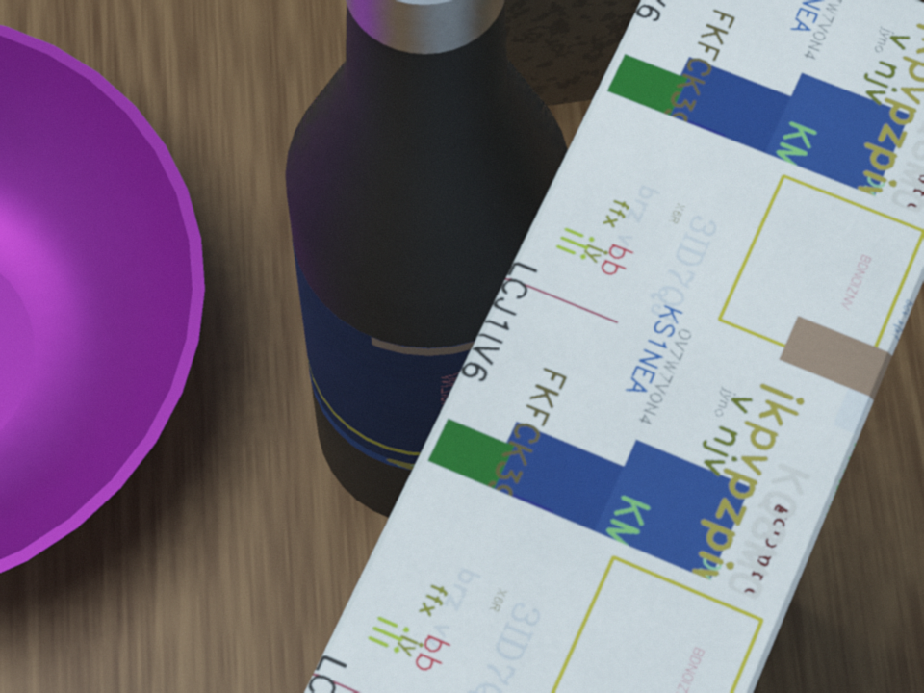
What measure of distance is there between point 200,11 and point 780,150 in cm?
35.8

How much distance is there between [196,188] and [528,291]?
33.0 centimetres

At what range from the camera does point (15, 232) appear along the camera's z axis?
66.7 centimetres

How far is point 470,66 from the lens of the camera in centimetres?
46.0

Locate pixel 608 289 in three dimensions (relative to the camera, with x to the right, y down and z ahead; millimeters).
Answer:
(21, -8, 361)

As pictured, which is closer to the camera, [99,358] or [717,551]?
[717,551]

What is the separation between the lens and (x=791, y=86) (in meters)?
0.37

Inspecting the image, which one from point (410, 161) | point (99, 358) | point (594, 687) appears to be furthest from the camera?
point (99, 358)

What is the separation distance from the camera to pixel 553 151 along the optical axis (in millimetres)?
515

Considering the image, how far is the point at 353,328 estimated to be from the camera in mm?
537

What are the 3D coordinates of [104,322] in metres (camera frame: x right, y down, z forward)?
(-0.093, -0.006, 0.652)

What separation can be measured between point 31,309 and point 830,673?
227mm

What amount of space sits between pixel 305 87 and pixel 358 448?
0.13 meters

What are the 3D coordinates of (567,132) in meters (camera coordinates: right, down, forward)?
(0.029, -0.059, 0.686)

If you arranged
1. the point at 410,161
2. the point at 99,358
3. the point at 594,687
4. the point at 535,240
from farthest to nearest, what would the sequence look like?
the point at 99,358
the point at 410,161
the point at 535,240
the point at 594,687

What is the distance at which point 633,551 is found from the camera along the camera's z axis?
345 mm

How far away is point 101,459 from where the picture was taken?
0.62 metres

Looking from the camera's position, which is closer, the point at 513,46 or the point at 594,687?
the point at 594,687

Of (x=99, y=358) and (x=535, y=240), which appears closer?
(x=535, y=240)

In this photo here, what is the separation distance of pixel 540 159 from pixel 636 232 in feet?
0.47

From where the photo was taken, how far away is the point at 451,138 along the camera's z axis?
47.9 cm

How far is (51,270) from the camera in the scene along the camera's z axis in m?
0.66

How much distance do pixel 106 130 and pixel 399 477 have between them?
12.2cm
